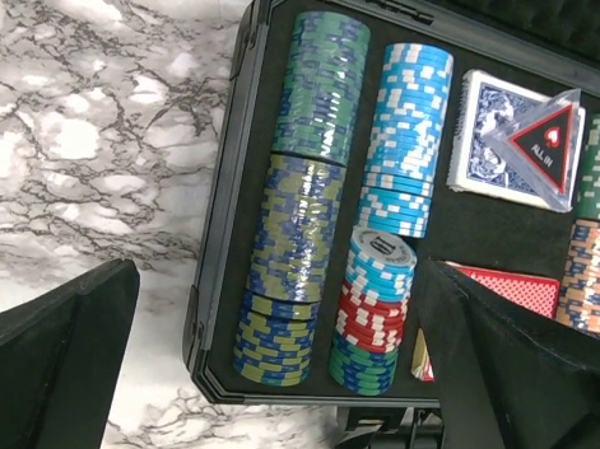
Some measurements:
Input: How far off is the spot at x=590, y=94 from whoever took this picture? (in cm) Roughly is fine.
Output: 31
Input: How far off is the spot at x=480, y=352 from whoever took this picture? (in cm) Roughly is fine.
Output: 10
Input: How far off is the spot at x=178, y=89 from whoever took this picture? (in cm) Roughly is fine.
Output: 27
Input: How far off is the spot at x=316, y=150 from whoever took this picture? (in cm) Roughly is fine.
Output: 23
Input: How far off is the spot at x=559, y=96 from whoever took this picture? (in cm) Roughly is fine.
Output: 29
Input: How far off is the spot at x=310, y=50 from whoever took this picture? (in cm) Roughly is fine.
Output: 23
